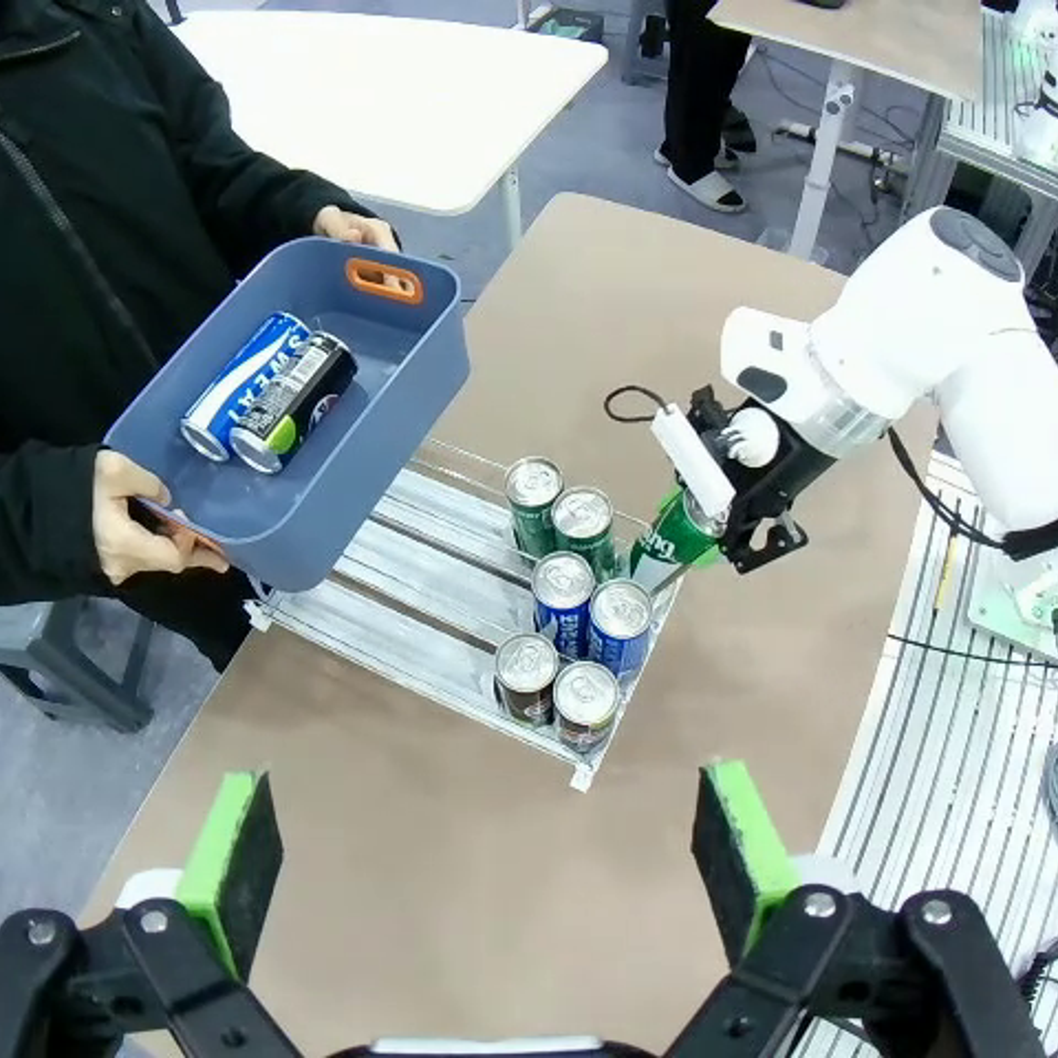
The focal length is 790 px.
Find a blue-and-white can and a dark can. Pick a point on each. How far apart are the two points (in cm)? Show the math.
Blue-and-white can: at (267, 353), depth ~ 61.0 cm
Dark can: at (300, 395), depth ~ 59.3 cm
Gap across the image ~ 5.0 cm
Depth gap = 61.0 - 59.3 = 1.7 cm
Straight-line distance = sqrt(gap across the image**2 + depth gap**2) = sqrt(5.0**2 + 1.7**2) = 5.3 cm
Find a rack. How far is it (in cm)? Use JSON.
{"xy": [419, 605], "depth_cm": 78.9}
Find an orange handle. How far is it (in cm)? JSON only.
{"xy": [369, 276], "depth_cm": 64.4}
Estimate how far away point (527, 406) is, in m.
0.90
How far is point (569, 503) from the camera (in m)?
0.67
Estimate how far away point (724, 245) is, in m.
1.01
